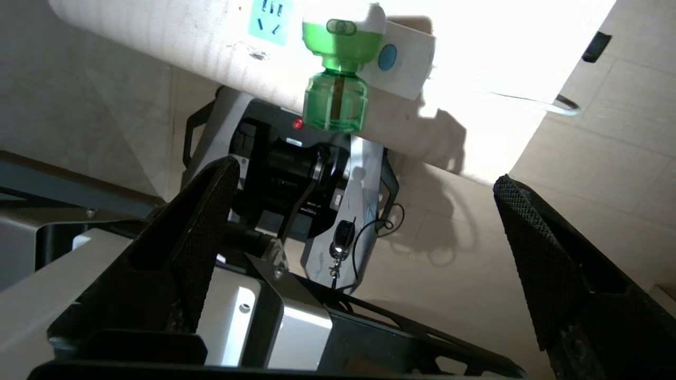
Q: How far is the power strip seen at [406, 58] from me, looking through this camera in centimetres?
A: 27.4
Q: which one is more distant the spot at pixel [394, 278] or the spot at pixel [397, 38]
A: spot at pixel [394, 278]
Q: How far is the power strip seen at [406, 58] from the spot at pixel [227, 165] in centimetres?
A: 21.1
